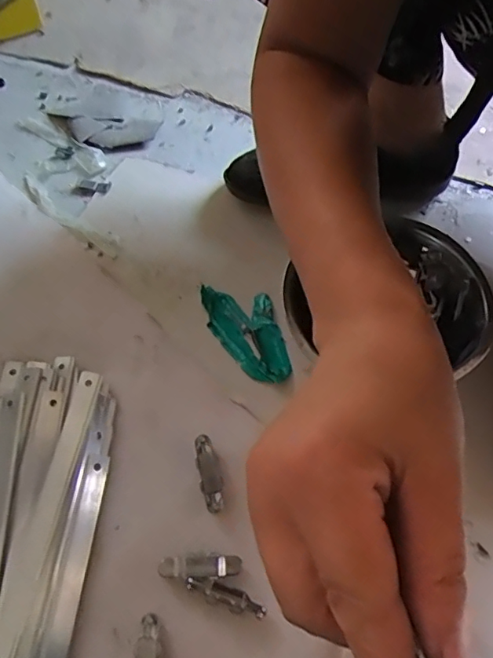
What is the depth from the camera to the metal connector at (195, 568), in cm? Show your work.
Edge pixels: (158, 568), (242, 563)
Real size parallel to the image plane ≈ 6.3 cm
Size in the image = sqrt((242 - 158)^2 + (568 - 563)^2) = 84 px
Focal length ≈ 510 px
Distance = focal length * real size / size in the image = 510 * 6.3 / 84 = 38.2 cm
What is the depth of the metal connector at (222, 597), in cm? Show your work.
Edge pixels: (187, 578), (265, 615)
Real size parallel to the image plane ≈ 6.3 cm
Size in the image = sqrt((265 - 187)^2 + (615 - 578)^2) = 86 px
Distance = focal length * real size / size in the image = 510 * 6.3 / 86 = 37.4 cm
